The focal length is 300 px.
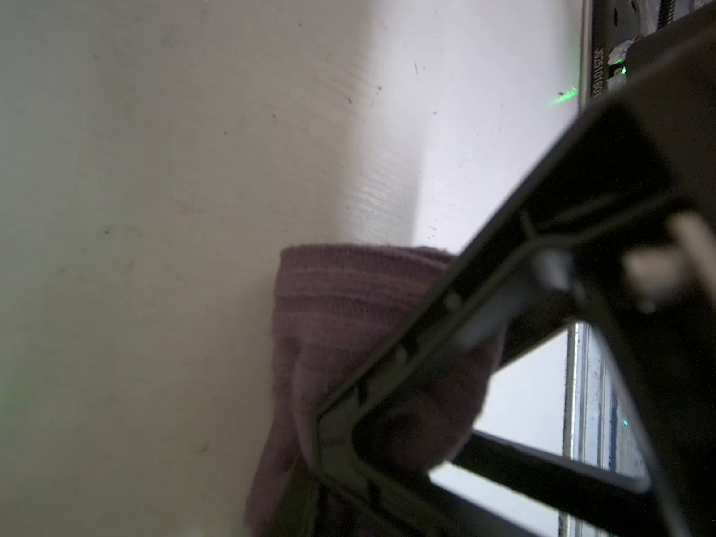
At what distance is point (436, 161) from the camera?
5.66 inches

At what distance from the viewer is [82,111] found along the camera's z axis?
0.078 meters

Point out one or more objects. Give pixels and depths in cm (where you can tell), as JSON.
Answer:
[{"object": "purple sock", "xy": [338, 316]}, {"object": "table", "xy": [116, 233], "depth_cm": 8.1}]

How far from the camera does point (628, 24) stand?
263mm

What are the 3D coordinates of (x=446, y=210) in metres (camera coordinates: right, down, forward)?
(0.043, -0.027, 0.146)

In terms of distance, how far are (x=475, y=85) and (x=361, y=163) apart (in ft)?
0.298

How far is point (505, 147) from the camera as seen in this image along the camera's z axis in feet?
0.572

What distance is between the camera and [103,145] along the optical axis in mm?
80

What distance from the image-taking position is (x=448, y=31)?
0.153 m

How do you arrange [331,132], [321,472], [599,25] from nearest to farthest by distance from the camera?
[321,472] < [331,132] < [599,25]

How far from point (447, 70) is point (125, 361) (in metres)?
0.174

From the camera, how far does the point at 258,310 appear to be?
0.100 meters

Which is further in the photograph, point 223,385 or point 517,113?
point 517,113

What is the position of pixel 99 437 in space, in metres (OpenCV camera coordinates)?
(-0.068, 0.041, 0.078)

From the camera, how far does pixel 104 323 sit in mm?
79

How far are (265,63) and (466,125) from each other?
4.08 inches

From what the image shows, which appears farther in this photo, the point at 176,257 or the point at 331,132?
the point at 331,132

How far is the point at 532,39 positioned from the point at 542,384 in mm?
210
